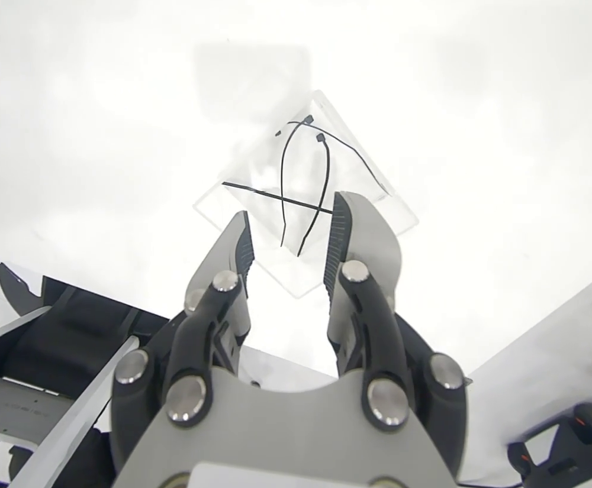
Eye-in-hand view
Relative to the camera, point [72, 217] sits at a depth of 0.20 metres.
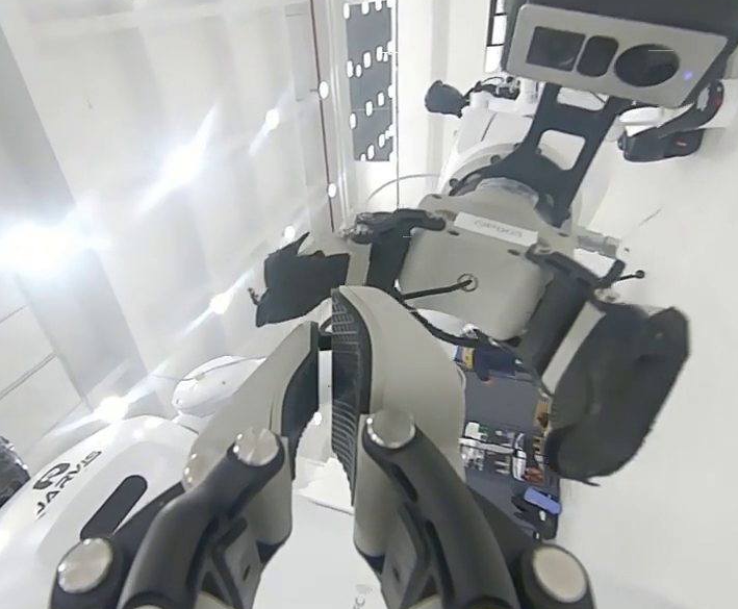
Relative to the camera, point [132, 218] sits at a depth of 4.26 metres.
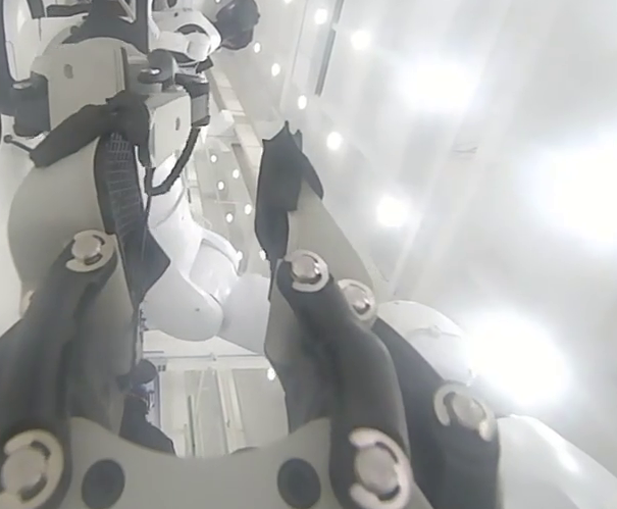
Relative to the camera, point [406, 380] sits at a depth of 0.09 metres.
